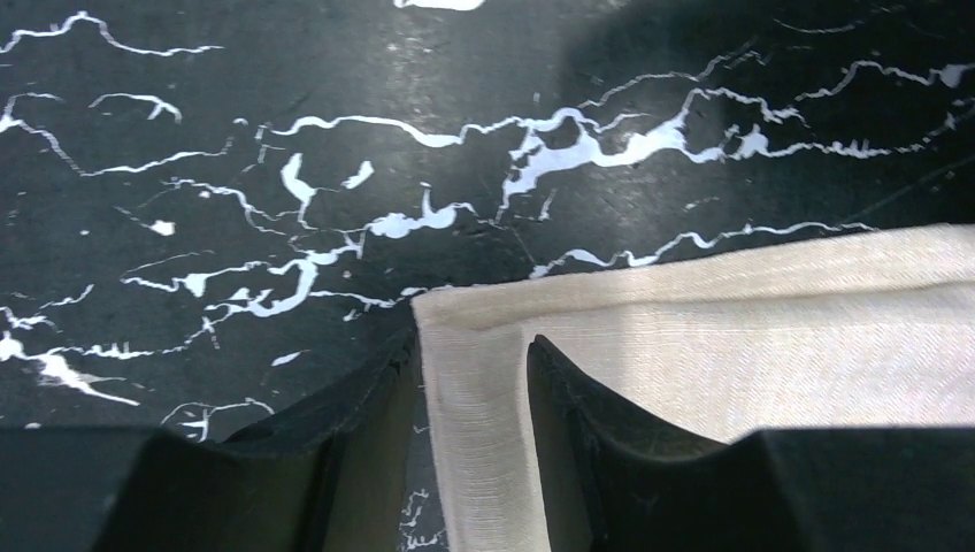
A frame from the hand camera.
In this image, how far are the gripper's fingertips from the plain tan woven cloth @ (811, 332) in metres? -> 0.114
